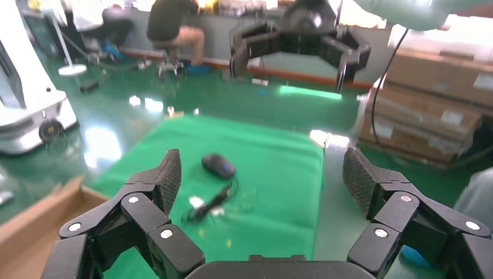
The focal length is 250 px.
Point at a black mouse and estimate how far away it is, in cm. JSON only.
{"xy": [216, 164], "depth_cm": 70.0}
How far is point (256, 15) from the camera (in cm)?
305.6
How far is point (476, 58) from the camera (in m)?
1.64
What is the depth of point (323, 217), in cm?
160.7
